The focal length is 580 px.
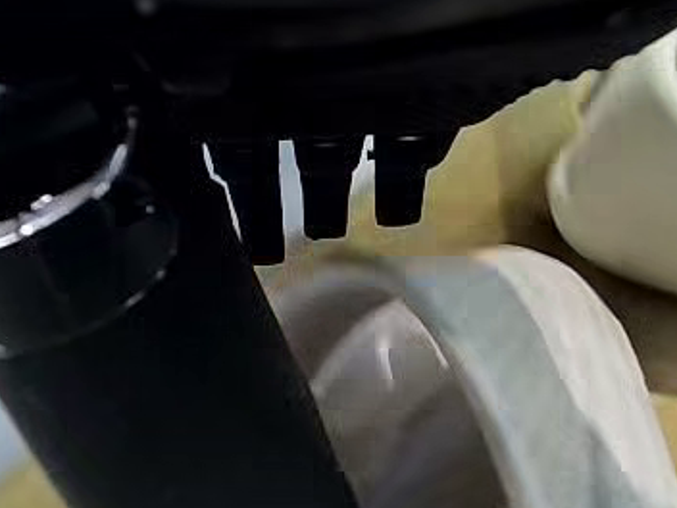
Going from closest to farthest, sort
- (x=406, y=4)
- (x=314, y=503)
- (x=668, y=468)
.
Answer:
(x=406, y=4) < (x=314, y=503) < (x=668, y=468)

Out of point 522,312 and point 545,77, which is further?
point 522,312

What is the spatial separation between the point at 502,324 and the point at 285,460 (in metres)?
0.062

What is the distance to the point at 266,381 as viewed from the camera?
7.3cm

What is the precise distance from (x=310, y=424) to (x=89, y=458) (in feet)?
0.100

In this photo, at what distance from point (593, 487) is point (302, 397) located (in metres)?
0.059

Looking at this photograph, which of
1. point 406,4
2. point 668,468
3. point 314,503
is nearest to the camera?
point 406,4

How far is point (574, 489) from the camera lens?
106 mm

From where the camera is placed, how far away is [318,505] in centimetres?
8.2

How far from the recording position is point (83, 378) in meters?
0.061

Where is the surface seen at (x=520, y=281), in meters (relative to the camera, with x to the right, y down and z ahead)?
(0.038, 0.006, 0.133)

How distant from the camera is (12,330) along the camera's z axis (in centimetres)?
5.7

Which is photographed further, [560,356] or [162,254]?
[560,356]

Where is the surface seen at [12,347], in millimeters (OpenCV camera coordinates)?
(-35, 10, 58)

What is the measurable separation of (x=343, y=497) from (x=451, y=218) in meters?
0.160

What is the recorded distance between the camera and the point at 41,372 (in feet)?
0.197

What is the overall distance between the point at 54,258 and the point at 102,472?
29 mm

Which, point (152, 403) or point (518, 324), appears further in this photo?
point (518, 324)

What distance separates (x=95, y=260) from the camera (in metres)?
0.056

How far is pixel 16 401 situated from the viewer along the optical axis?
0.205 feet

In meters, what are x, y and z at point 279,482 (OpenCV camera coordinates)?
(-0.008, 0.031, 0.077)

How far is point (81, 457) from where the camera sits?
65 millimetres
